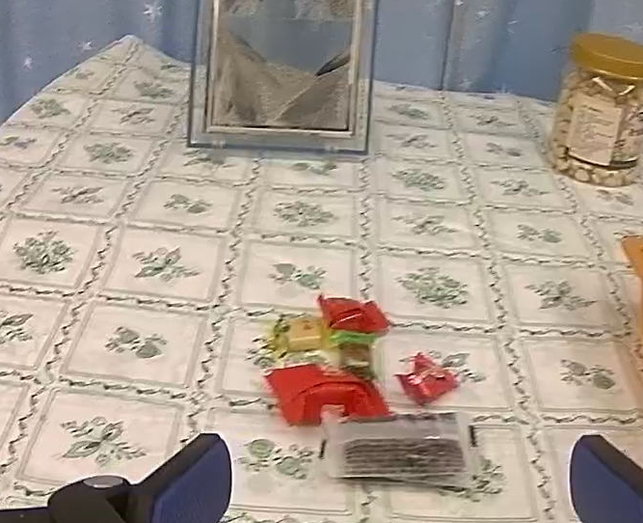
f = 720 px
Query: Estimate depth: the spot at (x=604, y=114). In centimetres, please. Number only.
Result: 66.2
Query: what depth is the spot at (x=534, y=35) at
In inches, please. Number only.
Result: 36.4
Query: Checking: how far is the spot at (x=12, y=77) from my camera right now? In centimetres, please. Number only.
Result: 96.3
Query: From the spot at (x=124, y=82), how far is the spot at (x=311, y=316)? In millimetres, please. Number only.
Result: 464
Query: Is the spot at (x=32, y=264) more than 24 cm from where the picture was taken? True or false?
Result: true
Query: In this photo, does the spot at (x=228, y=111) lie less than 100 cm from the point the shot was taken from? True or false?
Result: true
